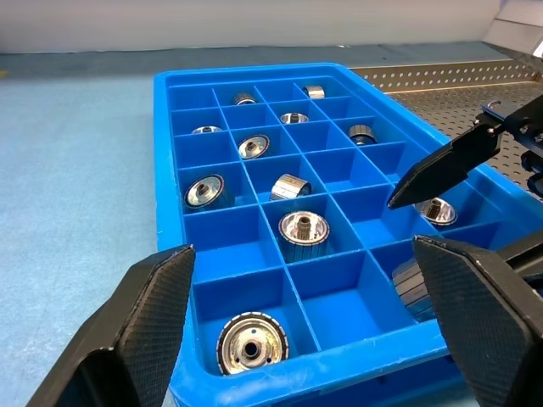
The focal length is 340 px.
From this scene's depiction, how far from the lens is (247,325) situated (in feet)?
0.630

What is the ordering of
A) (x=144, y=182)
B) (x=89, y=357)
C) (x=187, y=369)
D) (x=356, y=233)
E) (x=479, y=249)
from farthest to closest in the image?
(x=144, y=182)
(x=356, y=233)
(x=187, y=369)
(x=479, y=249)
(x=89, y=357)

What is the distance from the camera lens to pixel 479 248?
0.081 m

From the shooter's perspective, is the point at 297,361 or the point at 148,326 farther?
the point at 297,361

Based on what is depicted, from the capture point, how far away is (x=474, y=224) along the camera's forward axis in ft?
0.822

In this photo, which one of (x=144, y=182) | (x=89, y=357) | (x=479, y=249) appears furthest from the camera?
(x=144, y=182)

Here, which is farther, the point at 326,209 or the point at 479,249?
the point at 326,209

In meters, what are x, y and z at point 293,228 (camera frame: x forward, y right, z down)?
(0.259, 0.016, 0.017)

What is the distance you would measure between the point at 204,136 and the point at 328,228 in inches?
6.33

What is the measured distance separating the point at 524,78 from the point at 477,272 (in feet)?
2.586

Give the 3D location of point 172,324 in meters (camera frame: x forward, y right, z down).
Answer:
(0.083, -0.025, 0.030)

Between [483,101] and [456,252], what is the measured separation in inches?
24.34

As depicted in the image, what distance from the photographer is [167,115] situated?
32.7 centimetres

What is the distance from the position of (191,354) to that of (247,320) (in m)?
0.067

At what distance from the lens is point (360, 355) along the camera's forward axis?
136 millimetres

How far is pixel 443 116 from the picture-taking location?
1.690 feet

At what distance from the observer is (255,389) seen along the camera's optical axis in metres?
0.123

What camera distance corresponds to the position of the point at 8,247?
0.934 ft

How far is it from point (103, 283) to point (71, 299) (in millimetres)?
24

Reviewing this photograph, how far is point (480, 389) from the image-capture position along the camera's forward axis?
0.073 metres

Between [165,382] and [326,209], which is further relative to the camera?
[326,209]

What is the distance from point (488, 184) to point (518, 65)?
0.572m

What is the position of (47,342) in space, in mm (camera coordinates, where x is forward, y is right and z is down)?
(222, -152, 92)
